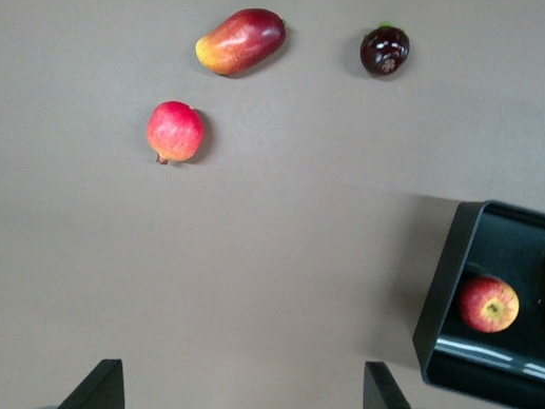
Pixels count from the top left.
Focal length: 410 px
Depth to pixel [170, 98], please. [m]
0.605 m
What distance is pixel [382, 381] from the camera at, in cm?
12.9 cm
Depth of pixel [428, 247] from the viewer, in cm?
58.4 cm
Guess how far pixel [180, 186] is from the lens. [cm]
61.5 cm
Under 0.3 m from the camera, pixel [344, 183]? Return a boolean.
false
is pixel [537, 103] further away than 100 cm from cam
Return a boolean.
false
